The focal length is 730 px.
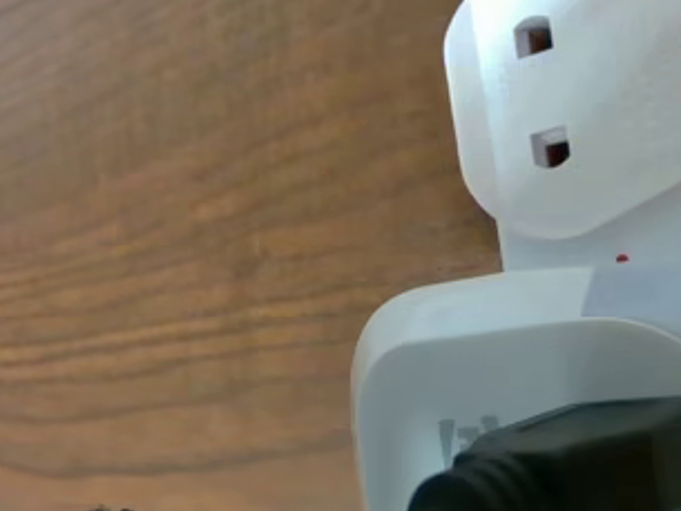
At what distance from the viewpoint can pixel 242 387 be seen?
7.50 inches

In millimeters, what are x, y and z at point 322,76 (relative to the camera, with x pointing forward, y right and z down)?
(175, -3, -42)

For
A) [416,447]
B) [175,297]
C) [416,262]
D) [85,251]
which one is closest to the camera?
[416,447]

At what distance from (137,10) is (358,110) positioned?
8.3 cm

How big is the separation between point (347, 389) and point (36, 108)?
0.14 m

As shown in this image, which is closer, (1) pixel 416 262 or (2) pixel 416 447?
(2) pixel 416 447

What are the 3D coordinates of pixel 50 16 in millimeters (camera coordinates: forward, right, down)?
(241, -86, -72)

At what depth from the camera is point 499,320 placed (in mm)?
85

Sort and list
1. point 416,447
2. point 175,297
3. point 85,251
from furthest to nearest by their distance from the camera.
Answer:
point 85,251 → point 175,297 → point 416,447

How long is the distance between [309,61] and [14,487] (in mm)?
174

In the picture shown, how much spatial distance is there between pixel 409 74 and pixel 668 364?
0.344 ft

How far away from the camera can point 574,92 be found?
0.11 m

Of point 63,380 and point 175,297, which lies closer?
point 175,297

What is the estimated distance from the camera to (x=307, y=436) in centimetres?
17.7

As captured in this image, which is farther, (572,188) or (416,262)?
(416,262)

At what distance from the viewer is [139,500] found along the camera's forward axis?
0.22m

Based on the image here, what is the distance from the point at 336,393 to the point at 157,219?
75mm

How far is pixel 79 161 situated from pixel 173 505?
0.342 feet

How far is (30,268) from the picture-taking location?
247 mm

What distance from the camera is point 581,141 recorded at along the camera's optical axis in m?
0.11

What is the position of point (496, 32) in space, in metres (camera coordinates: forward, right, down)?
(0.116, 0.026, -0.036)

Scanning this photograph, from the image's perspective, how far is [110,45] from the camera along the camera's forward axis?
223 millimetres

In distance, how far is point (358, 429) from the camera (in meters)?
0.10
